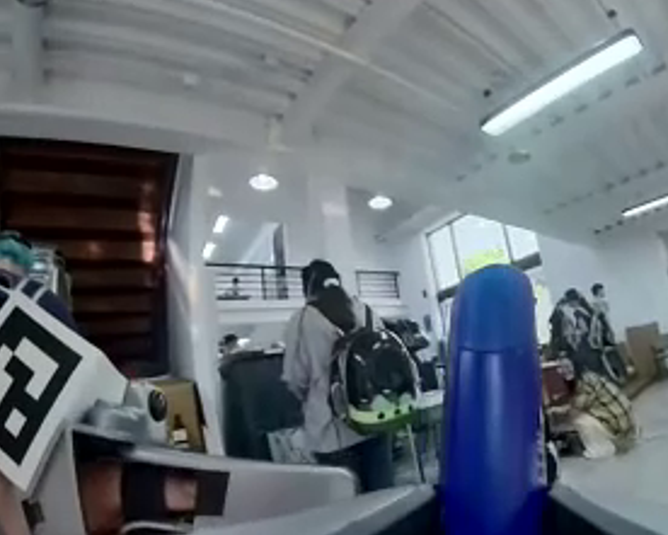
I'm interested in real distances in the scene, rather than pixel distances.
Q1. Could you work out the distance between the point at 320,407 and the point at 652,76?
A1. 3.24 m

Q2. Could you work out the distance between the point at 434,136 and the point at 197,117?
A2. 1.81 m

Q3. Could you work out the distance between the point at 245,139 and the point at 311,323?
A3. 1.58 m

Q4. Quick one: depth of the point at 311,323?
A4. 1.64 m

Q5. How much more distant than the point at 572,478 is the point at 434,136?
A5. 1.12 m

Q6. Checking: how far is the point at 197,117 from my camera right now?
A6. 2.49 m

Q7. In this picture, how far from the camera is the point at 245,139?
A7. 2.64 m

